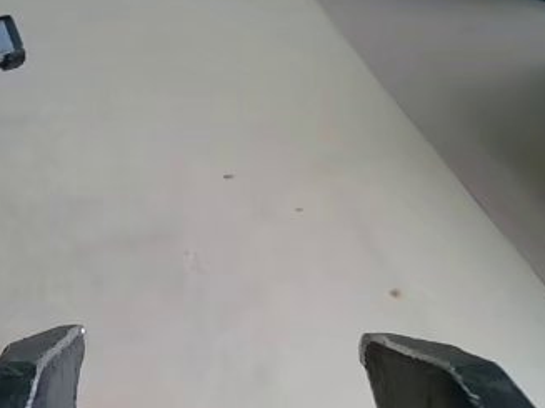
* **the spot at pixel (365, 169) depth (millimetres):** 273
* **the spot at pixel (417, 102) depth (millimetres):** 316
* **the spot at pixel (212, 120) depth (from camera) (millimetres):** 269
